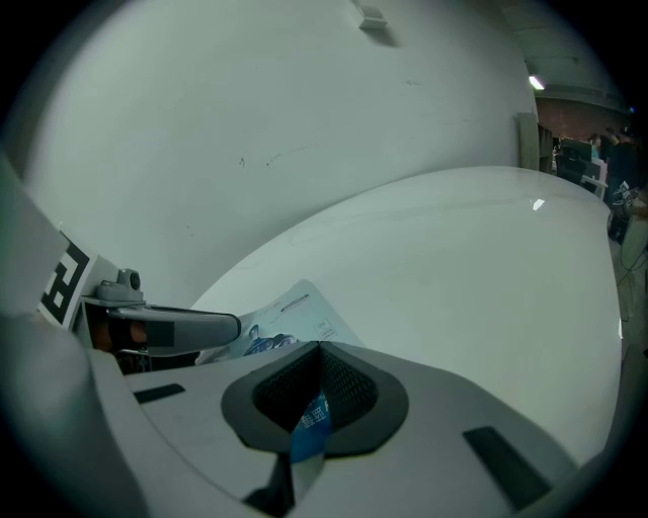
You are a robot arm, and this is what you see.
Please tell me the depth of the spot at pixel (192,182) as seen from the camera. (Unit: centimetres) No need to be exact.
approx. 32 centimetres
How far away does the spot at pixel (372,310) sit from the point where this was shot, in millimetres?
approx. 126 millimetres
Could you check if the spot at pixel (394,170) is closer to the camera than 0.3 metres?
no
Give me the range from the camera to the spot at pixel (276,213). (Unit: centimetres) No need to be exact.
approx. 41 centimetres
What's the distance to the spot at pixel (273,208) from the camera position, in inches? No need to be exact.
approx. 16 inches
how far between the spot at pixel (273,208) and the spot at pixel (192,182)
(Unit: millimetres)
approx. 247 millimetres
